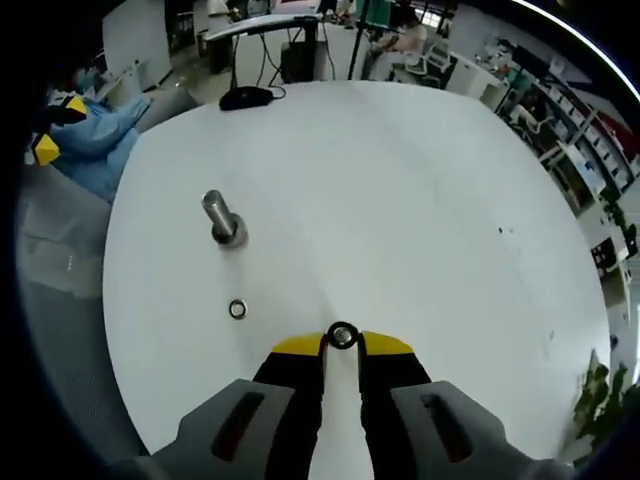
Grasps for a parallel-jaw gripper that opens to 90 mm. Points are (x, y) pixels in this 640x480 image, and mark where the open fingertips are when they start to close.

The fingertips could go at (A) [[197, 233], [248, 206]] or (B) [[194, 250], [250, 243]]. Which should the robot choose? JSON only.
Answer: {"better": "A", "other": "misses"}

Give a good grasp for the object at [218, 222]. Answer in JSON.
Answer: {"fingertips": [[195, 227], [250, 210]]}

